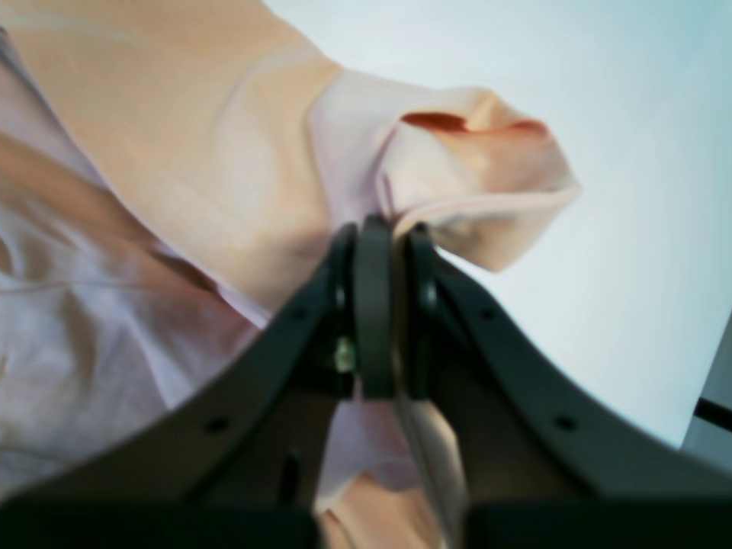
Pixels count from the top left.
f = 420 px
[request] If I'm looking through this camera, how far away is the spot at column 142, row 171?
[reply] It's 16.8 cm away.
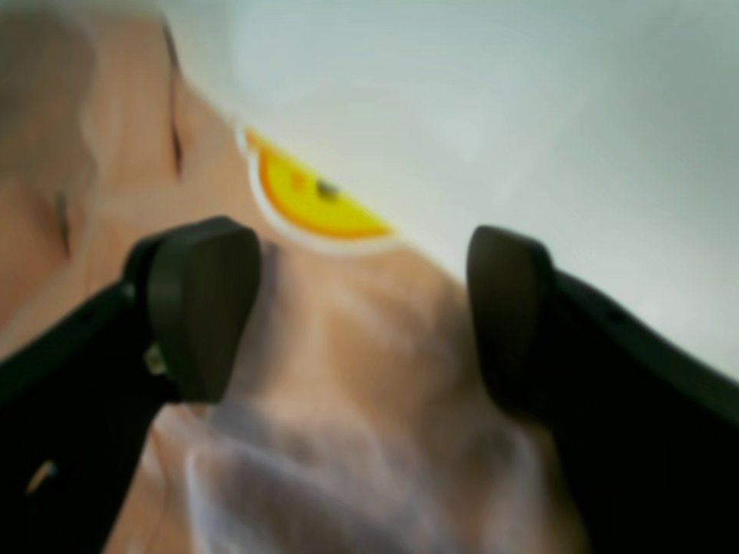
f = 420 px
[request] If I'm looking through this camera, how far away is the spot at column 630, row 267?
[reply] It's 12.7 cm away.
